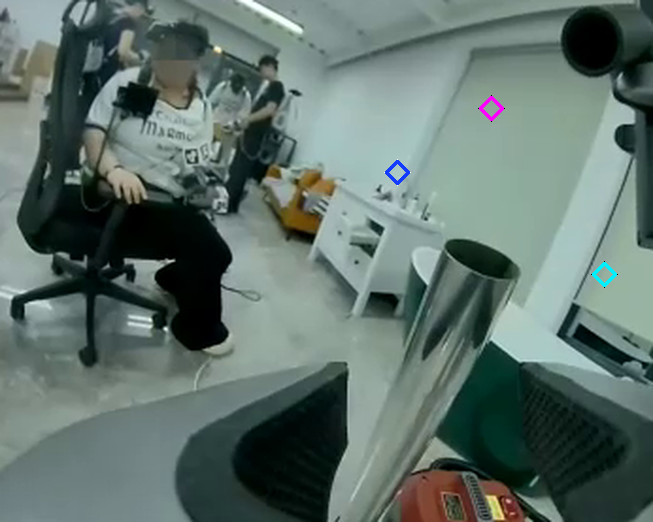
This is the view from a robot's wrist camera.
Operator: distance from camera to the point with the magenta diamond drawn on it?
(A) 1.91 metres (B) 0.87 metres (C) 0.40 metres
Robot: A
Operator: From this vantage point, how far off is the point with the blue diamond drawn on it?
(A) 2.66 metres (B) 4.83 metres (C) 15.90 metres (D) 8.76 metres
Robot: A
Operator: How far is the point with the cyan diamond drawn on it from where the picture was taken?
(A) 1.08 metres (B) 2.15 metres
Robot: A
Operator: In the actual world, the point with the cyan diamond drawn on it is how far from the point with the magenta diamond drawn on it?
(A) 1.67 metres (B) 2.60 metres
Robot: A
